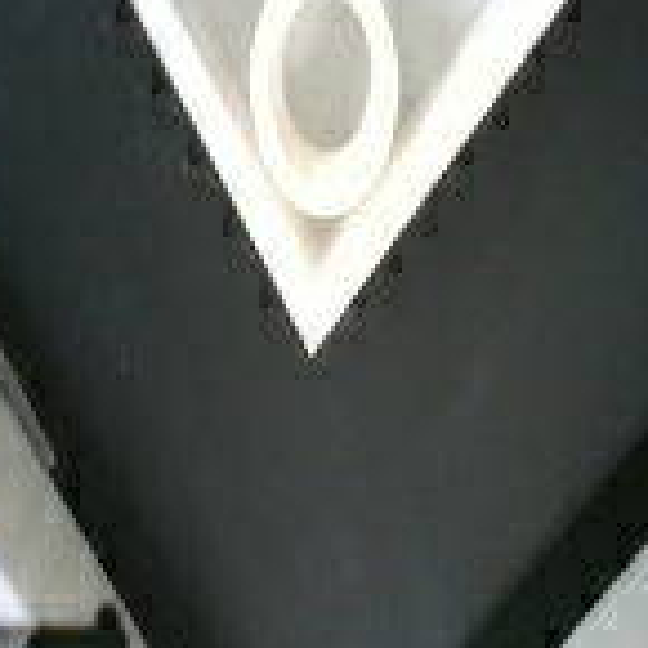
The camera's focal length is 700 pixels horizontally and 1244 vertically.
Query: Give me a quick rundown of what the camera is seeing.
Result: A large dark, plain surface fills most of the view. At the top, a white V-shaped corner with raised edges holds a rounded ring, and the rest of that part is cut off by the frame. Paler areas show at the two bottom corners, with a small dark shape at the lower left.
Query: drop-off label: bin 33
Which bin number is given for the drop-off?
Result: Bin 33
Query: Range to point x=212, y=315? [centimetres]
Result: about 20.4 cm
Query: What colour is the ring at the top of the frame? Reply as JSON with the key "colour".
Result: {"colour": "white"}
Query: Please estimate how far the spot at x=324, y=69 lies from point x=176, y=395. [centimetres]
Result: about 6.8 cm
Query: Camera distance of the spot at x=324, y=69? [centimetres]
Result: about 19.4 cm
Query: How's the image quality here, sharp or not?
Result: Blurry, with blocky compression artifacts
